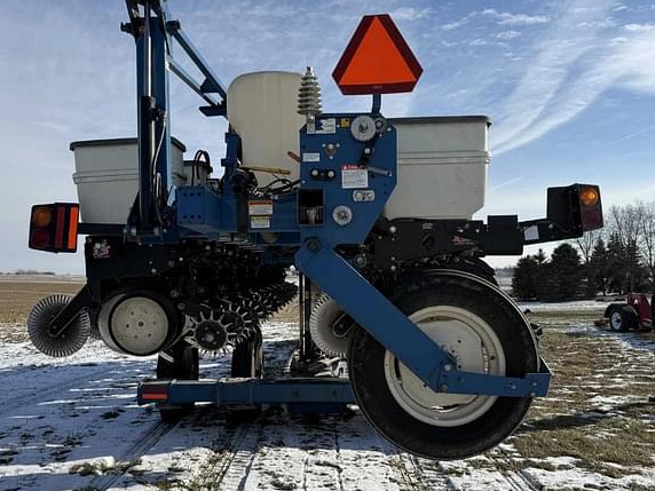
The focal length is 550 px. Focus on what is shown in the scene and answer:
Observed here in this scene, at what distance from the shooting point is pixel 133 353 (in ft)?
14.5

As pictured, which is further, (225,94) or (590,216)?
(225,94)

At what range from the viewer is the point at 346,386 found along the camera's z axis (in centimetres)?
478

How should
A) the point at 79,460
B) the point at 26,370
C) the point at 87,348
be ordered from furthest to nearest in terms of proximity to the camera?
the point at 87,348
the point at 26,370
the point at 79,460

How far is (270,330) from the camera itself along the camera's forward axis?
47.8 ft

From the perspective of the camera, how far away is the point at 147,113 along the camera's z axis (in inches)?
125

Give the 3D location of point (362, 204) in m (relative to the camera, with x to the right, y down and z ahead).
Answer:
(0.17, -0.20, 2.68)

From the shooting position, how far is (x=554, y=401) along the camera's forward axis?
259 inches

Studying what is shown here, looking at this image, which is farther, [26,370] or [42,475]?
[26,370]

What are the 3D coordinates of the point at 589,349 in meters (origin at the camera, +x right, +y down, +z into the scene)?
(5.46, 2.17, 11.55)

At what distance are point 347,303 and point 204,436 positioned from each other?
3.20 meters

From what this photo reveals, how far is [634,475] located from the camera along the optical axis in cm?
408

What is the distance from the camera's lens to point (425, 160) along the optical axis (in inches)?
123

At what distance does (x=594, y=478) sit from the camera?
3993 mm

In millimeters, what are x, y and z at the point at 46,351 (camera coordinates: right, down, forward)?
(-2323, 880, 4507)

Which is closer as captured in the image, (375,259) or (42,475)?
(375,259)

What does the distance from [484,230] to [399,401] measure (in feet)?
3.97

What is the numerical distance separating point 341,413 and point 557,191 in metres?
3.32

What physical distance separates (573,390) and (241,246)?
5.00m

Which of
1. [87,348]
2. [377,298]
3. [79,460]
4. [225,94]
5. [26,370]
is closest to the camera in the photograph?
[377,298]

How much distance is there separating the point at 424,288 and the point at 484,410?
63cm

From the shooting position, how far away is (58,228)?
3.98 meters

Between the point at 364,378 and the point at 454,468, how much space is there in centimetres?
209
